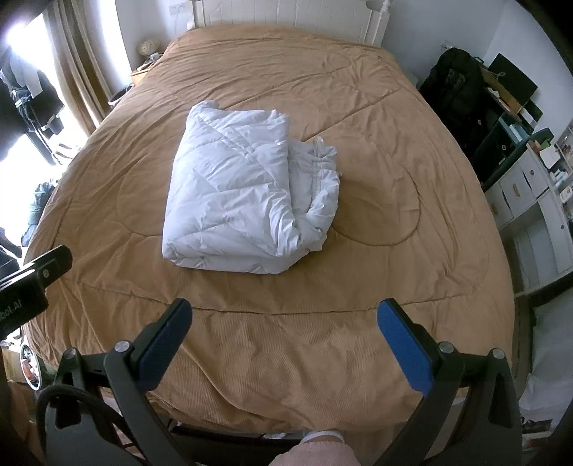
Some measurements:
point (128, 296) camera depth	35.5 cm.
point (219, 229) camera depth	32.9 cm.
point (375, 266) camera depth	40.8 cm.
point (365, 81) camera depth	75.1 cm.
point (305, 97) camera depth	63.7 cm.
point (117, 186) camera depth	45.6 cm.
